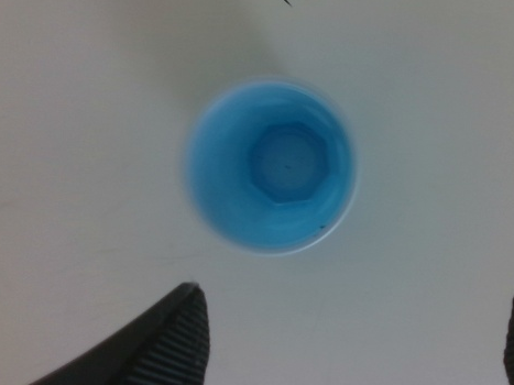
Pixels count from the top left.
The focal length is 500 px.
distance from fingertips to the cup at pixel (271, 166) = 16.7 cm
